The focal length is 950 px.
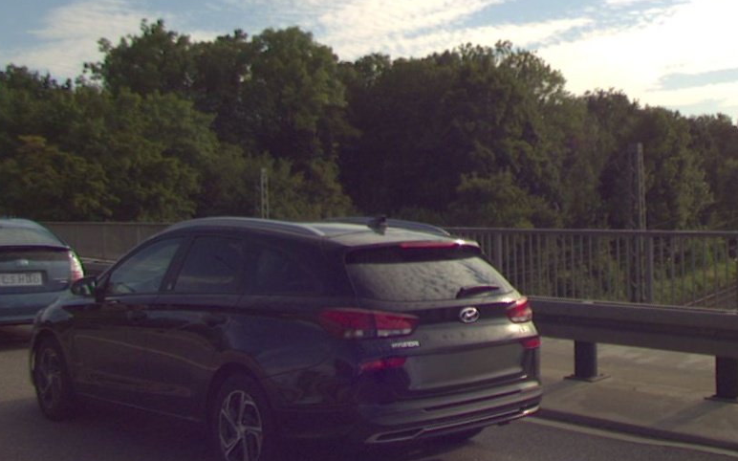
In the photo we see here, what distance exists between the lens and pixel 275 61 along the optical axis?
8063cm

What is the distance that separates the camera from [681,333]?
673 cm

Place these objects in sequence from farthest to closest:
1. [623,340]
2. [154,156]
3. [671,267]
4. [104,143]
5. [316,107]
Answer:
[316,107]
[104,143]
[154,156]
[671,267]
[623,340]

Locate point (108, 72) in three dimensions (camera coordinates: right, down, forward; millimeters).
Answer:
(-21519, -12912, 82055)

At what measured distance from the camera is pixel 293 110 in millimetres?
78709

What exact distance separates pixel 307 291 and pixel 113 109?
2584 inches

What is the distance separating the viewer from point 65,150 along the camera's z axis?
6218 centimetres

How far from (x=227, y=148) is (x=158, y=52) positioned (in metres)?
13.1

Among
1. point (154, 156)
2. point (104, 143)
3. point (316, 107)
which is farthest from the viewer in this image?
point (316, 107)

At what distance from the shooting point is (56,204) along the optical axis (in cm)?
5769

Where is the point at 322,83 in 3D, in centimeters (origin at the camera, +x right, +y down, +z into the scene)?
(-363, -1159, 7766)

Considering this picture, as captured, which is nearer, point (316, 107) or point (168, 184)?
point (168, 184)

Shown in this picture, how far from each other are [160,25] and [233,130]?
10792mm

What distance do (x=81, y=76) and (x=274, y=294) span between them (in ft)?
267

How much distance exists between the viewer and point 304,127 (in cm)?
7738

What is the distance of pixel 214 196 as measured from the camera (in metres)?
70.4

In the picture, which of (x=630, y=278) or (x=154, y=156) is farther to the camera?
(x=154, y=156)

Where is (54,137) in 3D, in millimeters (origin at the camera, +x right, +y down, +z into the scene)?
(-20880, -6101, 66130)

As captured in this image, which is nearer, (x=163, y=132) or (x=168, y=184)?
(x=168, y=184)

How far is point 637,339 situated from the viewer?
6949 millimetres

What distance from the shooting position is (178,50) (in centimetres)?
7987

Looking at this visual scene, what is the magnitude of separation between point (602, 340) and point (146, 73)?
2926 inches

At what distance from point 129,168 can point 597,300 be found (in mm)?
54201
